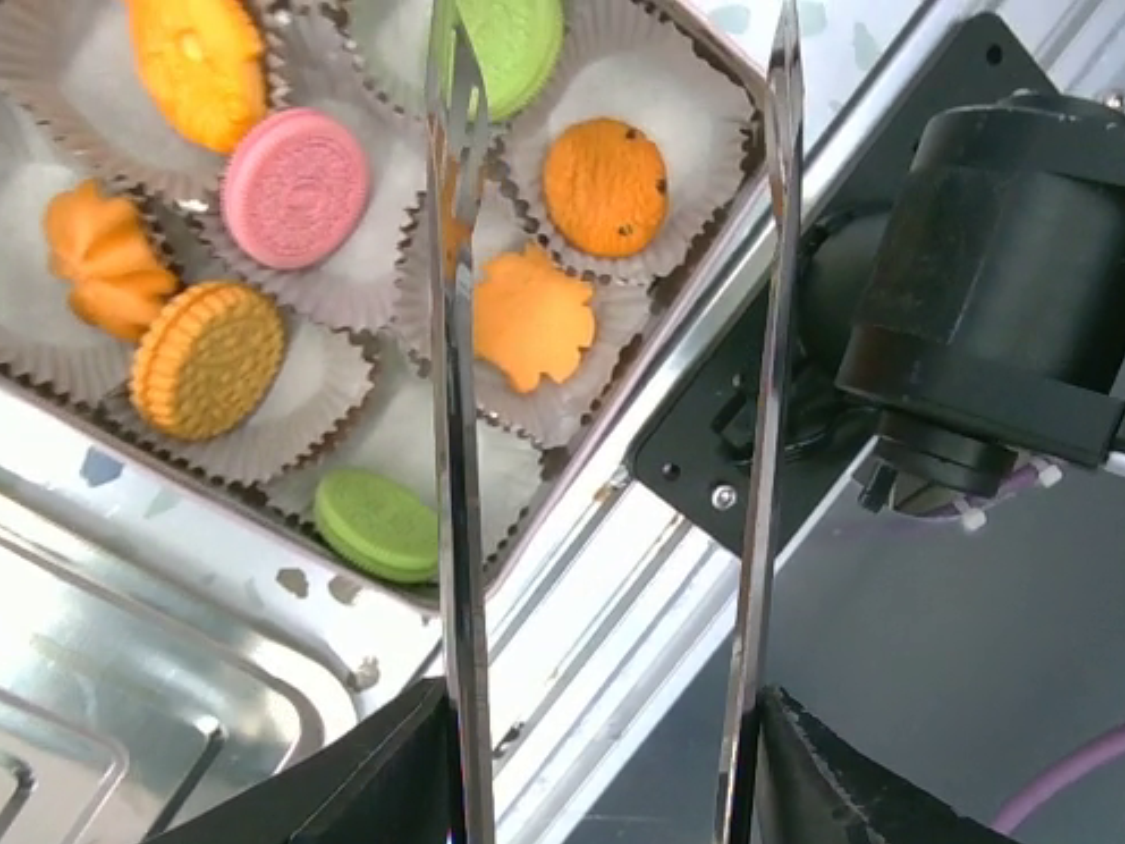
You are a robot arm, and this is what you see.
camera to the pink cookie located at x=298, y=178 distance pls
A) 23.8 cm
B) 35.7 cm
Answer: A
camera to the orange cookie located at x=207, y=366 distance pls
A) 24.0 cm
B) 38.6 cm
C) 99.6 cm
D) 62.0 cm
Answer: A
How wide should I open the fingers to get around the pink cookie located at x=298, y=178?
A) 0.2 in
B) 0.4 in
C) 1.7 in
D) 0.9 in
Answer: C
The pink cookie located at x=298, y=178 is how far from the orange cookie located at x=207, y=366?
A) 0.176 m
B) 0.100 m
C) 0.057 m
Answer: C
